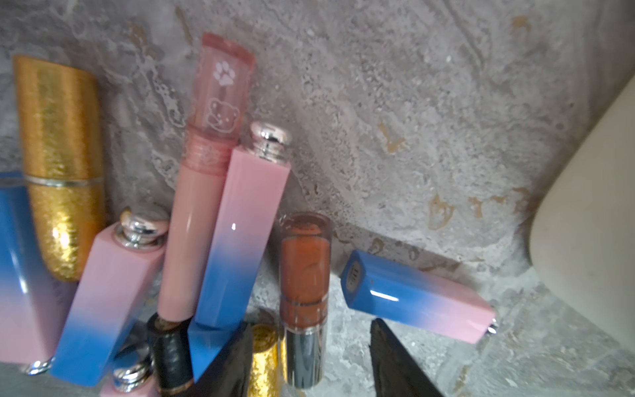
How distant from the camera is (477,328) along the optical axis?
0.103 meters

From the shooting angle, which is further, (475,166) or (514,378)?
(514,378)

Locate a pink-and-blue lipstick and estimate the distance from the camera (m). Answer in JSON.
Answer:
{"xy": [240, 241], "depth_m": 0.081}

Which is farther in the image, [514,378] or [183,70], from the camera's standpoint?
[514,378]

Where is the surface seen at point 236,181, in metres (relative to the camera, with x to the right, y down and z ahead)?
(-0.025, -0.007, 0.074)

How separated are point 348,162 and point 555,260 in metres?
0.097

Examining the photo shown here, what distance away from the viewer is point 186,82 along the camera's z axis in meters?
0.081

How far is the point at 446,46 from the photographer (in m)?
0.085

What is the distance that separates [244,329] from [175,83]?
0.296 feet

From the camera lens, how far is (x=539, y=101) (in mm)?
94

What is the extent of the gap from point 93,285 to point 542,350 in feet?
0.800

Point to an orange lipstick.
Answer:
[305,274]

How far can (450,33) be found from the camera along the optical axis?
0.275 feet

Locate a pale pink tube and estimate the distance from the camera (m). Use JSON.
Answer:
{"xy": [192, 223], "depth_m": 0.080}

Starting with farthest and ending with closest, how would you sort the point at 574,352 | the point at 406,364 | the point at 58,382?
the point at 574,352
the point at 58,382
the point at 406,364

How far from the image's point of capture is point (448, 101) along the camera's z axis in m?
0.091

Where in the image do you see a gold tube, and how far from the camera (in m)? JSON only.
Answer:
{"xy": [264, 357], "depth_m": 0.103}

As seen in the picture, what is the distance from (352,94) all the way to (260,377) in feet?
0.411

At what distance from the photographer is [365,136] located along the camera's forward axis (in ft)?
0.304

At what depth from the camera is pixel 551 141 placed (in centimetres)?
10.0

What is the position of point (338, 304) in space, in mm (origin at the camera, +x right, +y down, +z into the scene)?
(14, 50, 117)
